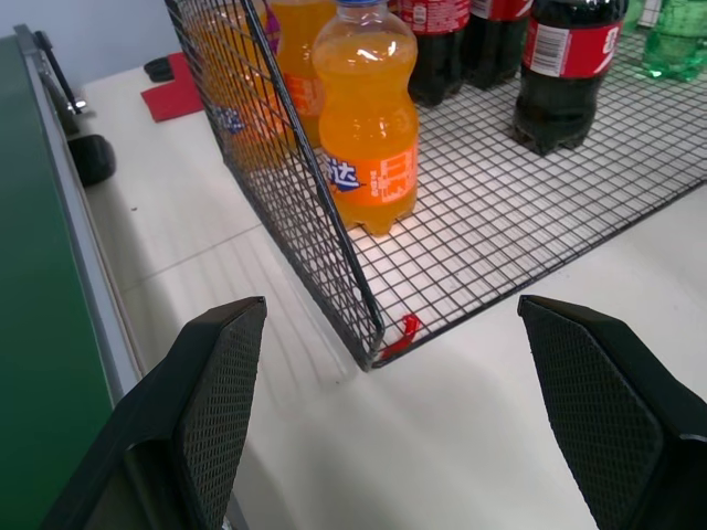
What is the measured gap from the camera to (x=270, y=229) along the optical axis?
0.32 metres

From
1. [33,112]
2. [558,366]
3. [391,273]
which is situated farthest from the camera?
[33,112]

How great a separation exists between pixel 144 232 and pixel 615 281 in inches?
12.88

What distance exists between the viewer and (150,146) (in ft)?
1.36

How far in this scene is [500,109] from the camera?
1.299 feet

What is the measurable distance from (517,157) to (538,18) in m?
0.10

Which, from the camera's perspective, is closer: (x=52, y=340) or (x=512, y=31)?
(x=52, y=340)

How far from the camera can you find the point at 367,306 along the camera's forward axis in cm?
16.2

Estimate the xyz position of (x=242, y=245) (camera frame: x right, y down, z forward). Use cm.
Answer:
(-8.0, -1.6, 31.3)

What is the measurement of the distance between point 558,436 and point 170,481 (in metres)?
0.07

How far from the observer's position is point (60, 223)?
23.2 centimetres

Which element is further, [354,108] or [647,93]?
[647,93]

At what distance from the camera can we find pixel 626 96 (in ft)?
1.29

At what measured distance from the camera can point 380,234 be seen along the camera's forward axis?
0.984ft

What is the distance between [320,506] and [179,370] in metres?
0.15

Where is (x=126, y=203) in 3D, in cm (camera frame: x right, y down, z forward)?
(-18.9, -5.4, 35.9)

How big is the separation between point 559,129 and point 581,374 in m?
0.30

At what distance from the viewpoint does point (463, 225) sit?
0.30m

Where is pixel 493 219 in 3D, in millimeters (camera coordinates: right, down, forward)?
(97, -34, 304)

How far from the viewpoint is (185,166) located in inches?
15.29

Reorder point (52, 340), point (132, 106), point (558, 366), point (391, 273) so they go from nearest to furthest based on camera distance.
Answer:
1. point (558, 366)
2. point (52, 340)
3. point (391, 273)
4. point (132, 106)

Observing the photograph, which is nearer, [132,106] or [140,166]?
[140,166]

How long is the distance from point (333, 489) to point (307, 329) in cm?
9.1
